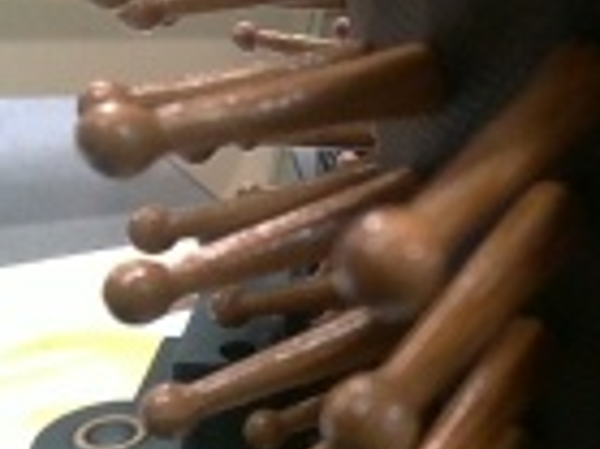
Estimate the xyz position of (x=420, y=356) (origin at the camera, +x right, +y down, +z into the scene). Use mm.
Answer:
(8, 8, 58)

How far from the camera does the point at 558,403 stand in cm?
6.8

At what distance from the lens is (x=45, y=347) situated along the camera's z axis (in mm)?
457

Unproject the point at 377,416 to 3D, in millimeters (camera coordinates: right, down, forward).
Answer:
(5, 12, 56)

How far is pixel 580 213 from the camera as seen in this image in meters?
0.061

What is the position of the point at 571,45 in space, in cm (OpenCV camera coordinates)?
(1.7, -1.1, 5.9)

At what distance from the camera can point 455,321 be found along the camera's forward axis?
5.9 centimetres

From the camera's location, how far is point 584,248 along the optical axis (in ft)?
0.204

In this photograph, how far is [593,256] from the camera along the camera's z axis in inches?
2.44

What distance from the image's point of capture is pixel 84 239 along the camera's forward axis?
1.934m

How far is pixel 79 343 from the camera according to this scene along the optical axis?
46.5 centimetres

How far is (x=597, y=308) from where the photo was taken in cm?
6.3
